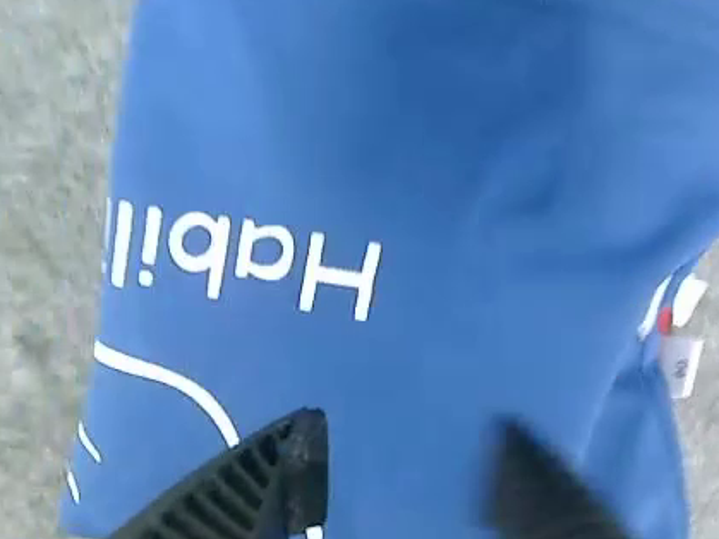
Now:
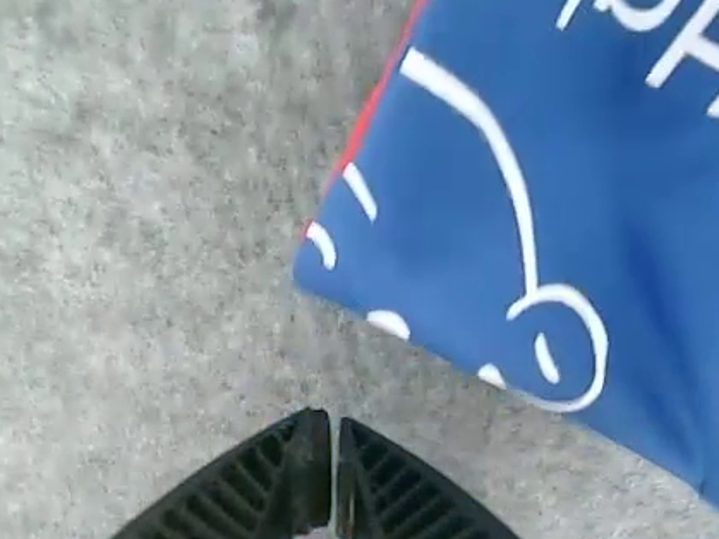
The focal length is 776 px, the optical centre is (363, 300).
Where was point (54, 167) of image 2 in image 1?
out of view
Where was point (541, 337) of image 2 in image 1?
hidden
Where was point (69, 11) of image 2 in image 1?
out of view
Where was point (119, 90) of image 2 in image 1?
out of view
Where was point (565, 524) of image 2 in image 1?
out of view
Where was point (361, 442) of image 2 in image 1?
on the gripper
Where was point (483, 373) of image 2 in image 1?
out of view
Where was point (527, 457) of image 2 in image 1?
out of view
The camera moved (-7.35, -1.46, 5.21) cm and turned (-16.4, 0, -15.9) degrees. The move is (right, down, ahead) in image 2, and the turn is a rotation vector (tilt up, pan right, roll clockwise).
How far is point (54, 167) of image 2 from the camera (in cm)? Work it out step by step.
Same point in image 1: out of view, so can't triangulate
Depth ≈ 20.4 cm
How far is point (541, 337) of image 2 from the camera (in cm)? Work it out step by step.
Same point in image 1: hidden, so can't triangulate
Depth ≈ 16.3 cm
